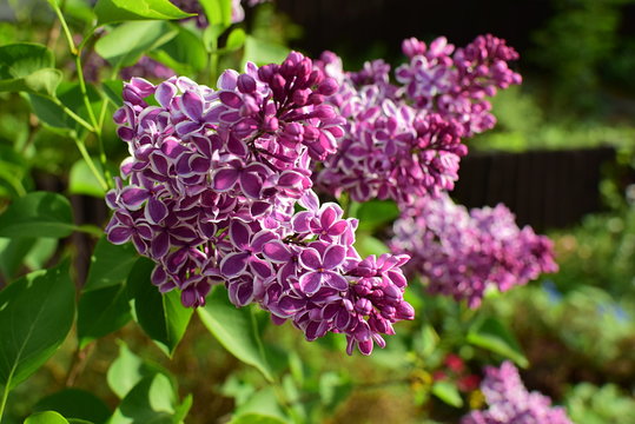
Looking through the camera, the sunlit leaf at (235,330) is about 45.6 cm away.
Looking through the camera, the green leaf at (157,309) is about 43.4 cm away.
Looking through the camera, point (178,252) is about 40.0 cm away.
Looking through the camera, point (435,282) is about 61.1 cm away.
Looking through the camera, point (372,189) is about 48.2 cm away.
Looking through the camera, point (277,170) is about 38.4 cm away.
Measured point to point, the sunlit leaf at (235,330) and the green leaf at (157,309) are 3.8 cm apart.
